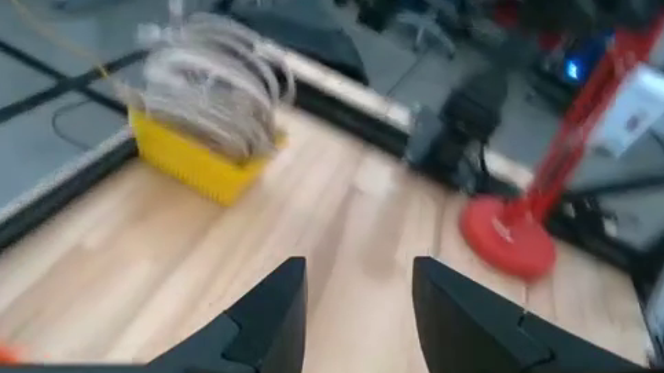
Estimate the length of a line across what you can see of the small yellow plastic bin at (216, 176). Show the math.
Real span ≈ 14.7 cm
Opposite edges: (136, 142), (250, 182)
Span in pixels = √((250 − 136)² + (182 − 142)²) = 121 px
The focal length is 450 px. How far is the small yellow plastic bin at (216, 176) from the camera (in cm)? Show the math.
Depth = focal length × real span ÷ span in pixels = 450 × 14.7 ÷ 121 = 54.7 cm
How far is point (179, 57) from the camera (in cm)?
45.4
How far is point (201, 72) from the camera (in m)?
0.462
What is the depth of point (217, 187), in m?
0.523
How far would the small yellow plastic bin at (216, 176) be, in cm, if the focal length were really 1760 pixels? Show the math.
Depth = focal length × real span ÷ span in pixels = 1760 × 14.7 ÷ 121 = 213.8 cm
